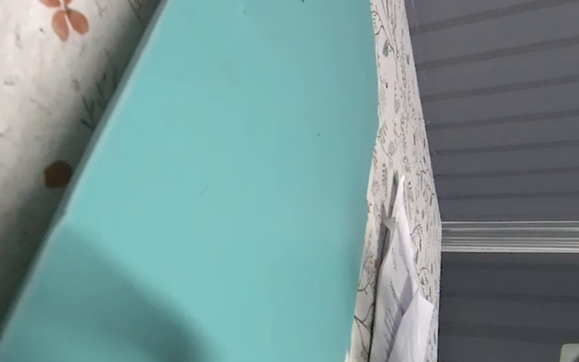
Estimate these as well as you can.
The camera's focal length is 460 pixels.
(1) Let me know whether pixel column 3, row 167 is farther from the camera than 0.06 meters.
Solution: Yep.
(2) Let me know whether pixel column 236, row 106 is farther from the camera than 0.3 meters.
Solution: Nope.
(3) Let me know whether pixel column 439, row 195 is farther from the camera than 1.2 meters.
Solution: Nope.
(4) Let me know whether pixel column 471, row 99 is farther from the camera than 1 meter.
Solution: Nope.
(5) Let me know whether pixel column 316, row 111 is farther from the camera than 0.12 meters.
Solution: Yep.
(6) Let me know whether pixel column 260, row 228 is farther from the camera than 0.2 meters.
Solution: Nope.
